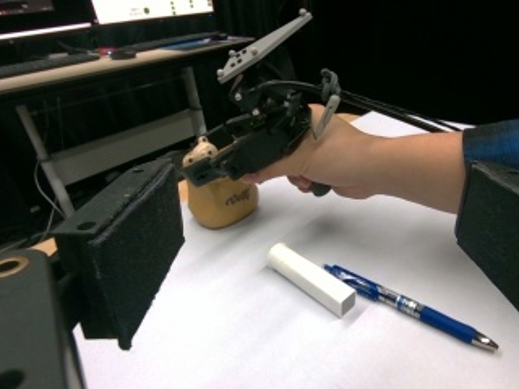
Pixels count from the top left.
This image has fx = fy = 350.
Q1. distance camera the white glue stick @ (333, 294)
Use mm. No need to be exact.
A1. 284 mm

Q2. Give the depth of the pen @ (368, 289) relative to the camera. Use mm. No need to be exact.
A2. 299 mm

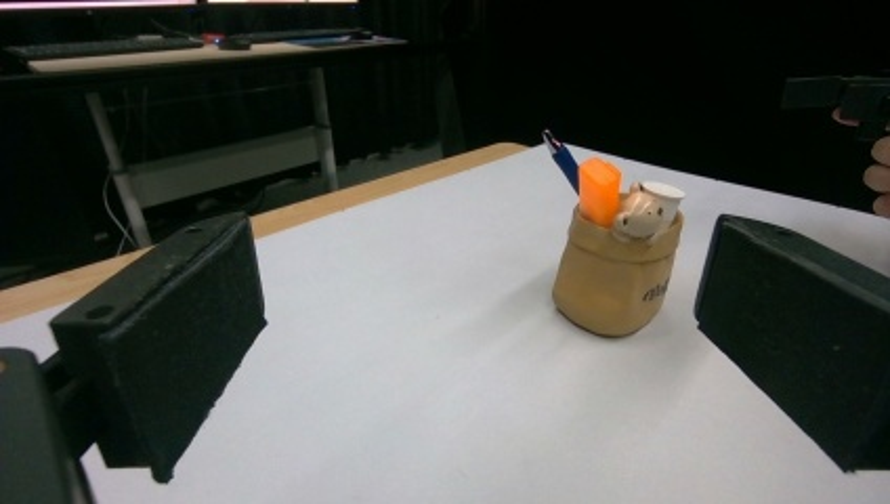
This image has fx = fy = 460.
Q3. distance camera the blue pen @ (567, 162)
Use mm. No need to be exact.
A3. 313 mm

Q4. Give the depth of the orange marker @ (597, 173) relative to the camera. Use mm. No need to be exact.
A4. 273 mm

